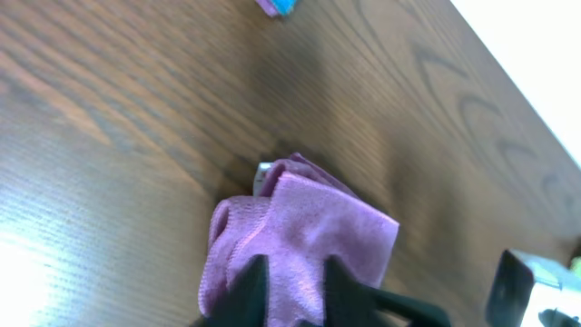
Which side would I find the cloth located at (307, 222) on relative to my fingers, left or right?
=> right
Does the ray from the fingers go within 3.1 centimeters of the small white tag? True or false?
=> false
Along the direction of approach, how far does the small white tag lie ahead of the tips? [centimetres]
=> 14.5
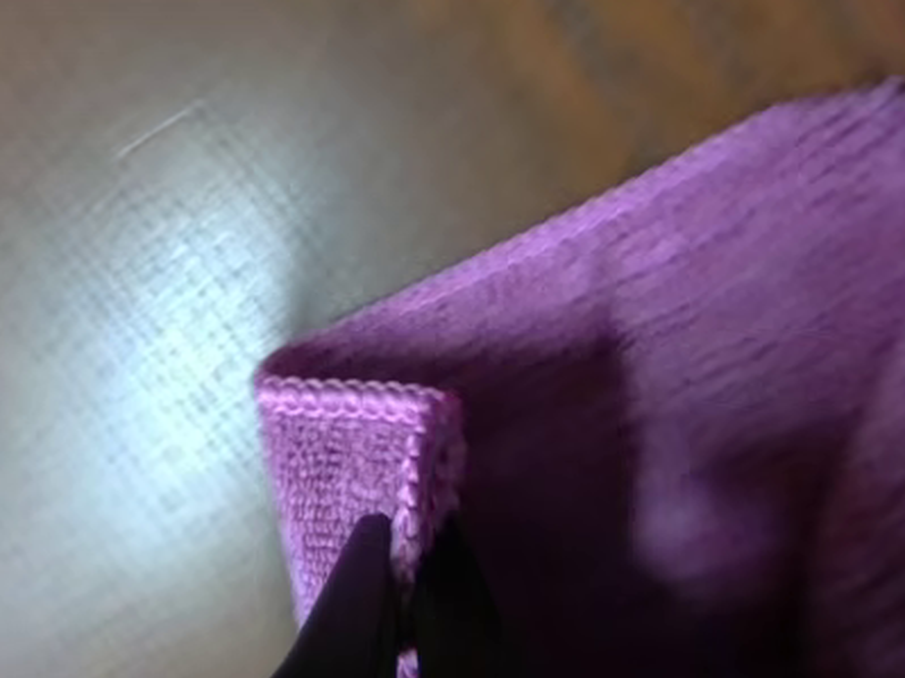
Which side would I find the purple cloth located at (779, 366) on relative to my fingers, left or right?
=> right
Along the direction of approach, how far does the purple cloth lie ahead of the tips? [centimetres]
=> 1.9
